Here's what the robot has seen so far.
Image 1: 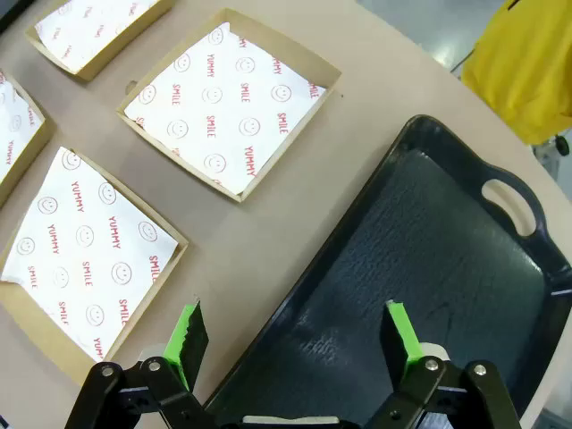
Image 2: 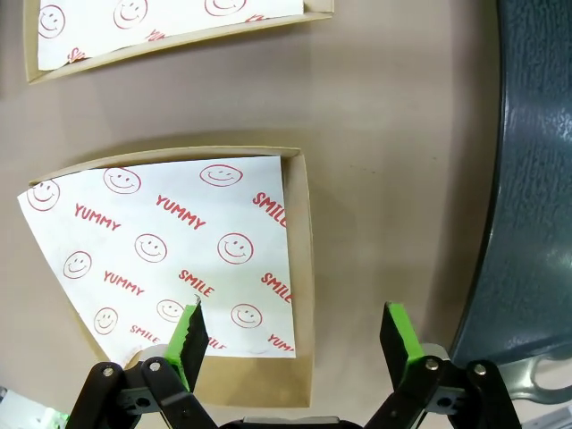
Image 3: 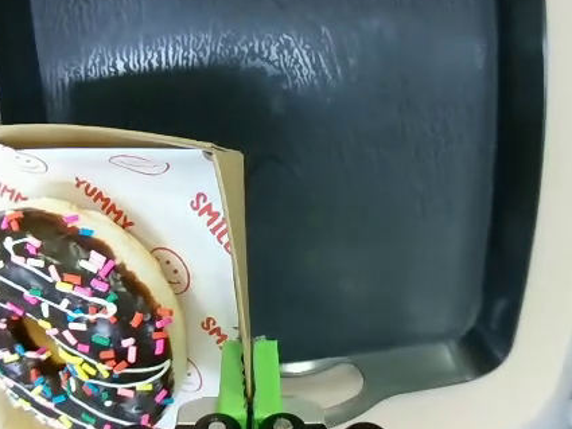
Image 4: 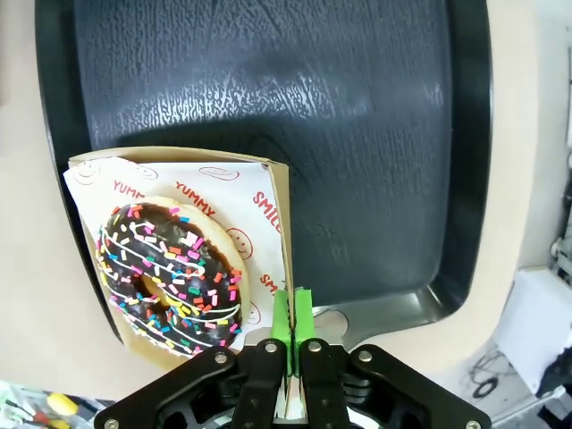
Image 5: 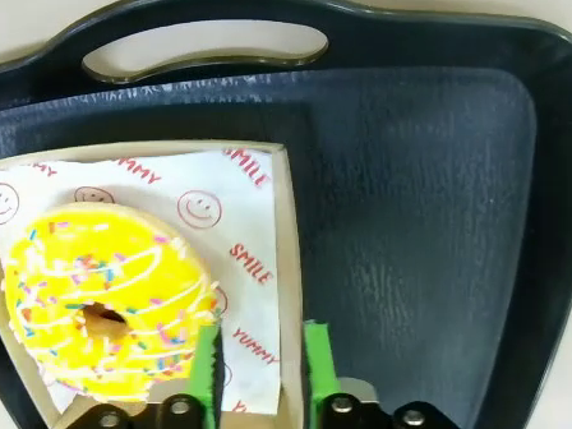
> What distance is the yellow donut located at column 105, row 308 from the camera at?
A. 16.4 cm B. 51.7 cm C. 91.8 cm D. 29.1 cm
A
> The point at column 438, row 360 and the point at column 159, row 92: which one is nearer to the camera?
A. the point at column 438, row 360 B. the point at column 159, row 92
B
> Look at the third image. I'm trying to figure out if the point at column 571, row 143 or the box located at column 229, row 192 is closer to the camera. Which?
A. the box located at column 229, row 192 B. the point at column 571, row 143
A
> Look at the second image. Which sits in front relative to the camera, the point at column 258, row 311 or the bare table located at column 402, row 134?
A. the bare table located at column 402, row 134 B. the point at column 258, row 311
A
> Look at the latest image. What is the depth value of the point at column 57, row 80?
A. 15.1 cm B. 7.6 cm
A
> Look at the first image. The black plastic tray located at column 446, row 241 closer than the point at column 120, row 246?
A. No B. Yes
A
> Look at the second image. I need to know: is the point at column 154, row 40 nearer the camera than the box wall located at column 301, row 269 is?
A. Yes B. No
A
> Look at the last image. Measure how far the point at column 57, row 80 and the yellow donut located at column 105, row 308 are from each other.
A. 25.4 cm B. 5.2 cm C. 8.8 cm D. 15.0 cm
C
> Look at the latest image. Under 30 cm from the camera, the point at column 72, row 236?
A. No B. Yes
B
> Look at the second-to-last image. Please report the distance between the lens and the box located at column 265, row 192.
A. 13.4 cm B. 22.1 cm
A
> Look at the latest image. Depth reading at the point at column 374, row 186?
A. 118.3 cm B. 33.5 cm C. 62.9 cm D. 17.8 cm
D
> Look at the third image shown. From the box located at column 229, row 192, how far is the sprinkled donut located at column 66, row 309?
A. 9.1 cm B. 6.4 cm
B
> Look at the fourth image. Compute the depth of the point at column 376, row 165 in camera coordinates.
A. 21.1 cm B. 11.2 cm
A
